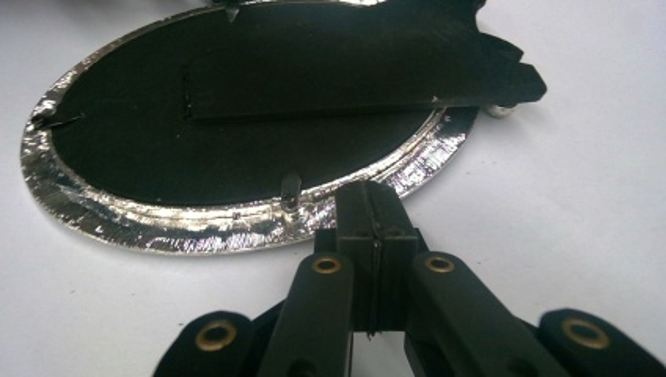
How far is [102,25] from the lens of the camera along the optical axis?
0.166m

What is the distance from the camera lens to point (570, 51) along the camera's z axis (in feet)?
0.512

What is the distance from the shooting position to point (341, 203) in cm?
8.7

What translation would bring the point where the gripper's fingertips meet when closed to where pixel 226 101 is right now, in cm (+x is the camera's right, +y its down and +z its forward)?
(-4.6, -3.7, 0.8)

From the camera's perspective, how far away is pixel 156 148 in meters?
0.108

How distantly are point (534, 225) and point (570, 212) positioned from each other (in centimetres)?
1.5

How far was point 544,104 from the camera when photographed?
0.462 ft

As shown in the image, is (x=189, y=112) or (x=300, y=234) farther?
(x=189, y=112)

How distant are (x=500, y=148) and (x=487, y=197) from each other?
0.075 ft

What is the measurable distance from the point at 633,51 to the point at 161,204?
207 millimetres

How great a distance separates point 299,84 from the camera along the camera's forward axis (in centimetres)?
12.4

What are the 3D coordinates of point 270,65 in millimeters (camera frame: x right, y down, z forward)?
(-24, -49, 135)

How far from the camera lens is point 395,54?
0.133 m

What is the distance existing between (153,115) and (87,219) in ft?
0.133

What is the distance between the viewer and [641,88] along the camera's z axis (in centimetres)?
14.5

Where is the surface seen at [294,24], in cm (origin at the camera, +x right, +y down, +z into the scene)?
(-1.8, -7.6, 15.8)

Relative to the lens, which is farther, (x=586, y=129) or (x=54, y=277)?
(x=586, y=129)

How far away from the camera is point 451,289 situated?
6.1 cm

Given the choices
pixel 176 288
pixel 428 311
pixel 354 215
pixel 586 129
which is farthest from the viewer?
pixel 586 129

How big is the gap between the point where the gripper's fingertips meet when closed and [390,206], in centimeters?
2.8

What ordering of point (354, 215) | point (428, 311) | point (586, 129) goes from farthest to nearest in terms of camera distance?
1. point (586, 129)
2. point (354, 215)
3. point (428, 311)

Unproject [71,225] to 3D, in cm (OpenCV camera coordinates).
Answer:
(-8.6, 1.2, 11.2)

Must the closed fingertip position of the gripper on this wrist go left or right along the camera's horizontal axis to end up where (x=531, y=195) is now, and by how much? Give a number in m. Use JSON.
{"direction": "right", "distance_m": 0.062}

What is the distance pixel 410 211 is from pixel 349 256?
1.57 inches

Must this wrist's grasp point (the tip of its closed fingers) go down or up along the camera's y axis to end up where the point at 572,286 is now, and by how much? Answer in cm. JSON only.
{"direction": "down", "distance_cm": 2.4}

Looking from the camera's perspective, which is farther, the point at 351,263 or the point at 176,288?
the point at 176,288

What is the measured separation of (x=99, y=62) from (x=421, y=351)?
0.166m
